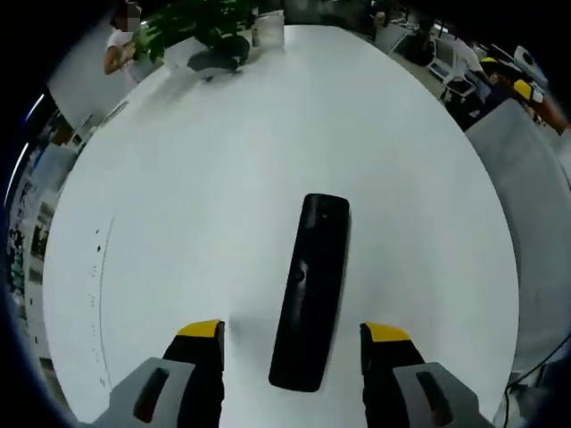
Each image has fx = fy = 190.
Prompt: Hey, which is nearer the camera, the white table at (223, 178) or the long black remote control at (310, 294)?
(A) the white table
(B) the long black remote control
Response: B

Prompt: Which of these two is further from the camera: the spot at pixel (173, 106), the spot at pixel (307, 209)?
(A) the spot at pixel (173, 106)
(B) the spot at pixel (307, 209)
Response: A

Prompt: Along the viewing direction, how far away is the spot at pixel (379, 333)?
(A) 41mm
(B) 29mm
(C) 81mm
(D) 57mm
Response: C

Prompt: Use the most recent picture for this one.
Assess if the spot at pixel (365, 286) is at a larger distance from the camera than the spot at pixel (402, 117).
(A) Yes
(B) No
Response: B

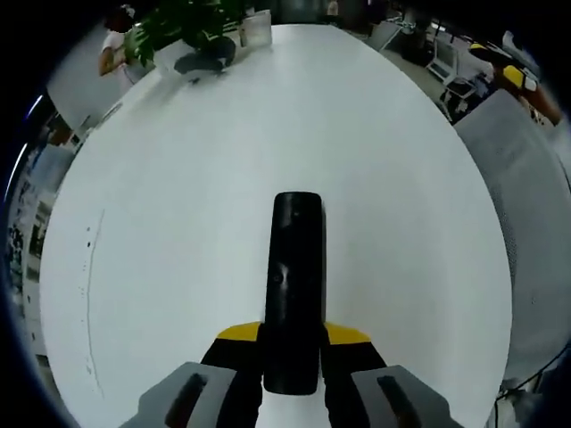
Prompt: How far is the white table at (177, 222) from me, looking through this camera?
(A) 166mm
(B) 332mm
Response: A

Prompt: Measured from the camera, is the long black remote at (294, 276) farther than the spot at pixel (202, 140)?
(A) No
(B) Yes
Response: A

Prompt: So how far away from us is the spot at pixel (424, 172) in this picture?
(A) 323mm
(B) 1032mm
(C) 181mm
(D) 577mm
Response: C

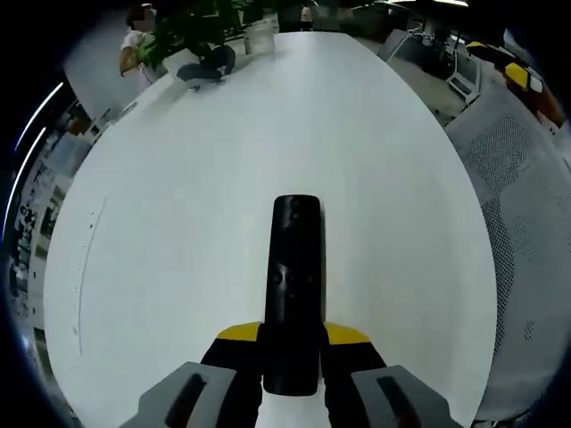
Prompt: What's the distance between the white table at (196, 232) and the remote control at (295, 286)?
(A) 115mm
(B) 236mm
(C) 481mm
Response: A

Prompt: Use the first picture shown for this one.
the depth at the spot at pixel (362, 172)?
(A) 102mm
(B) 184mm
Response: B

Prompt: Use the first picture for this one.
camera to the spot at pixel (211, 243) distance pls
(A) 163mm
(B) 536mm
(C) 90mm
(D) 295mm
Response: A

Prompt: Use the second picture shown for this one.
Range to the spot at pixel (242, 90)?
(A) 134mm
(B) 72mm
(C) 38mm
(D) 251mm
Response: D

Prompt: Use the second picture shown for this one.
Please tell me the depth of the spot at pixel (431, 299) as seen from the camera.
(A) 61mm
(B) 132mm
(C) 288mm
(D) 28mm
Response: B

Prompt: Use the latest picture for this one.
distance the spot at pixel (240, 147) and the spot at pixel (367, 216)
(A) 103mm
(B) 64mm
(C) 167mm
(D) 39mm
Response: C

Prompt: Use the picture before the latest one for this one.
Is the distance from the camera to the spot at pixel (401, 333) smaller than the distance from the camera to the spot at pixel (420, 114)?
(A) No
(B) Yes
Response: B

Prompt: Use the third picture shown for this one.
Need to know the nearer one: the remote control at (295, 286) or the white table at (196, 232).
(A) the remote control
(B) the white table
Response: A

